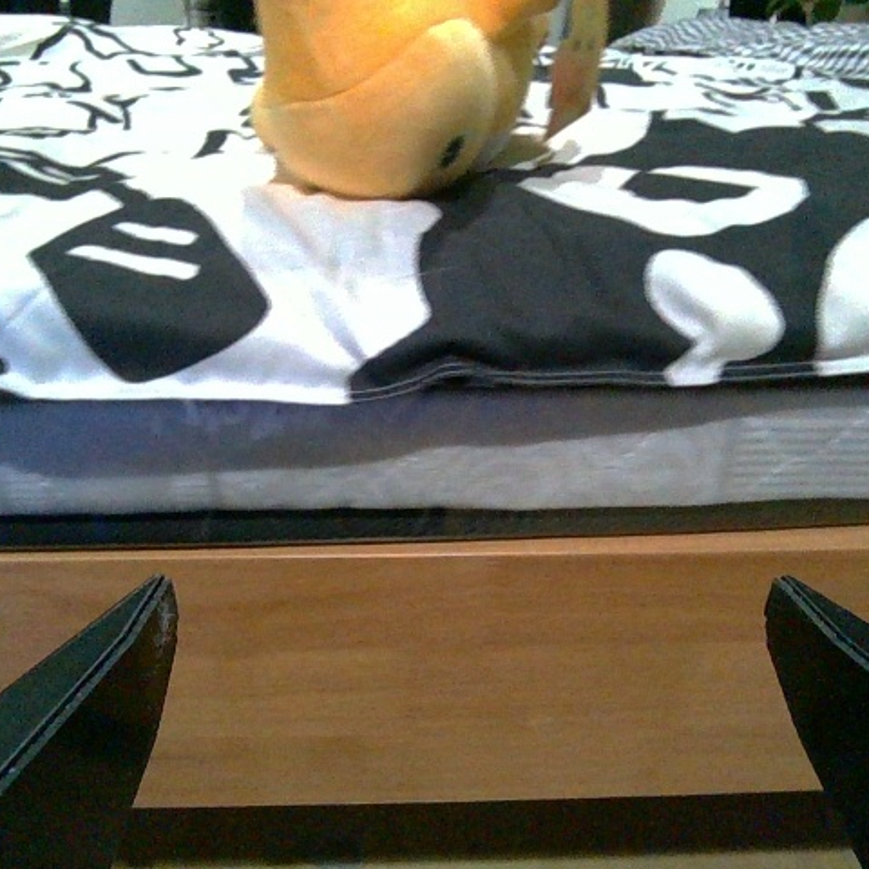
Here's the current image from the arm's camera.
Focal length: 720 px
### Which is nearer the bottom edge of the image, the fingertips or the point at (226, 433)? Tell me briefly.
The fingertips are closer to the bottom edge than the point at (226, 433).

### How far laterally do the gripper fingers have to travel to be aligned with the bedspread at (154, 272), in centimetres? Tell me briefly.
Maybe 9.6 cm left.

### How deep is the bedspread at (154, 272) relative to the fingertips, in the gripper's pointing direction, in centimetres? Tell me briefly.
That'd be 16.8 cm.

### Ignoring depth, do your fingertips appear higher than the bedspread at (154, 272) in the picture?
No.

